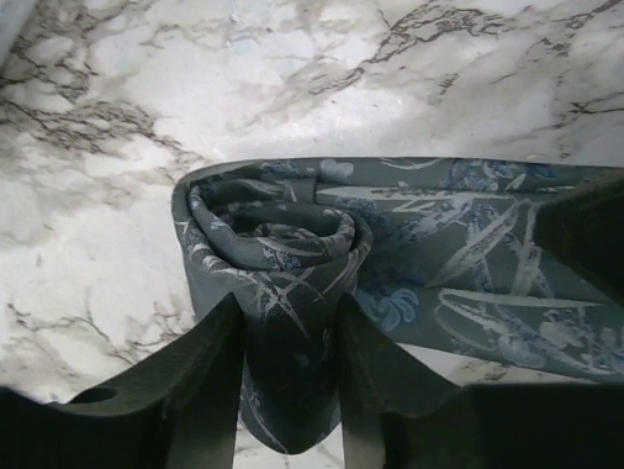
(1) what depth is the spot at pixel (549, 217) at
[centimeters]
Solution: Roughly 12.0 centimeters from the viewpoint.
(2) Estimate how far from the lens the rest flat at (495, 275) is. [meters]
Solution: Maybe 0.158 meters.
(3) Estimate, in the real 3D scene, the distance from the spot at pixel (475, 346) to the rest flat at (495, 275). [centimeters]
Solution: It comes to 2.6 centimeters.
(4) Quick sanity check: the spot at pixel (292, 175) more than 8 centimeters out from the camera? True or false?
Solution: true
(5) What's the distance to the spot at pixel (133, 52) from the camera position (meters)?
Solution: It's roughly 0.200 meters from the lens.
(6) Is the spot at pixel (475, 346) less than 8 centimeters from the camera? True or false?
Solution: false
